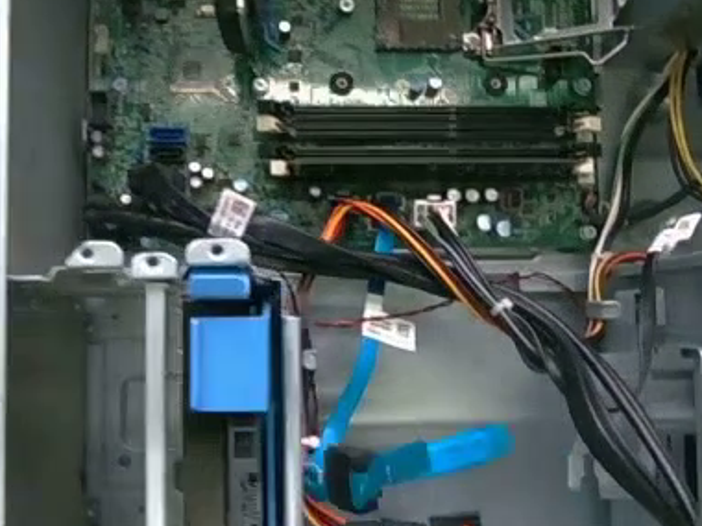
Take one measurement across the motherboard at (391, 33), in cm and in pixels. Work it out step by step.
Real size ≈ 23.7 cm
Edge pixels: (93, 26), (592, 39)
Size in pixels = √((592 − 93)² + (39 − 26)²) = 499 px
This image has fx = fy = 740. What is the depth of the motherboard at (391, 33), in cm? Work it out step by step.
Distance from the camera = focal length × real size ÷ size in pixels = 740 × 23.7 ÷ 499 = 35.1 cm
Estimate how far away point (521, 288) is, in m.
0.36
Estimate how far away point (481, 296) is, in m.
0.29
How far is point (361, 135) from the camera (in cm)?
34.6
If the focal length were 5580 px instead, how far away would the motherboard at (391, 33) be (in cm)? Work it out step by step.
Distance from the camera = focal length × real size ÷ size in pixels = 5580 × 23.7 ÷ 499 = 265.0 cm
